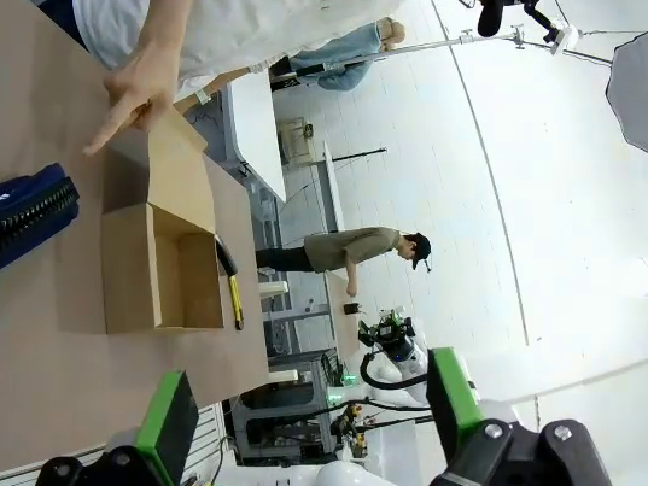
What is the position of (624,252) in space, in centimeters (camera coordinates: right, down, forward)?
(304.9, 9.4, 371.7)

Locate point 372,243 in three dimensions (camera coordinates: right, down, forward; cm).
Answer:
(33.0, 0.0, 297.5)

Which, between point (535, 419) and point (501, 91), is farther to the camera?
point (501, 91)

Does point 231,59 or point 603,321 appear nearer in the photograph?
point 231,59

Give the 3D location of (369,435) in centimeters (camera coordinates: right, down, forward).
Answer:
(32.2, 130.9, 277.7)

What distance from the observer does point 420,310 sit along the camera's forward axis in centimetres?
411.9

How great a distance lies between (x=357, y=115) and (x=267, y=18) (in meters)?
3.854

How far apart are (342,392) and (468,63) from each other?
3.620m

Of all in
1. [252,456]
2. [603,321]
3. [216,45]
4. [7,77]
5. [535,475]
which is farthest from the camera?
[603,321]

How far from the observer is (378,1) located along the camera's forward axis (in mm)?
769

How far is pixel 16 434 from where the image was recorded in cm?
35.0

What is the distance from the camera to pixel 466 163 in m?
4.178

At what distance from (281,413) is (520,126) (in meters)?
3.563

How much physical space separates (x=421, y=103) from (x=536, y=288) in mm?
2199

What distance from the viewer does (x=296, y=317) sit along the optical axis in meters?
2.734

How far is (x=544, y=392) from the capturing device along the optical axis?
3.744 meters

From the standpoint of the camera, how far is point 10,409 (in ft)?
1.159

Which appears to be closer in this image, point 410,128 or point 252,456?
point 252,456

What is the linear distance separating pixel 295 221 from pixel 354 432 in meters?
2.217

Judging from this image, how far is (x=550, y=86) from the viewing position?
4074 millimetres

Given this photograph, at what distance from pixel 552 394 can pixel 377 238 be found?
99.52 inches

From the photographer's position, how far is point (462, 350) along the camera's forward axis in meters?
3.986

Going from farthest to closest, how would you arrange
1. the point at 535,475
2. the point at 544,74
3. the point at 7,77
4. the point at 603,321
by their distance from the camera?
the point at 544,74 → the point at 603,321 → the point at 7,77 → the point at 535,475
